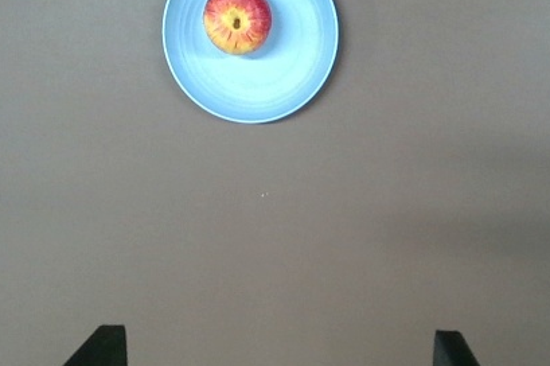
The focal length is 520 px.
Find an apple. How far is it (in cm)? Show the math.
Pixel: (236, 19)
Edge pixels: (203, 19), (270, 19)
Apparent span = 270 - 203 = 67 px
Physical span ≈ 7.0 cm
Distance = focal length * physical span / apparent span = 520 * 7.0 / 67 = 54.3 cm
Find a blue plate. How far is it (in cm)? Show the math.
Pixel: (260, 86)
Edge pixels: (163, 32), (338, 32)
Apparent span = 338 - 163 = 175 px
Physical span ≈ 19.9 cm
Distance = focal length * physical span / apparent span = 520 * 19.9 / 175 = 59.1 cm
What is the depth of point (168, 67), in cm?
61.9
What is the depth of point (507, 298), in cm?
63.7
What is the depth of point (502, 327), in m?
0.644
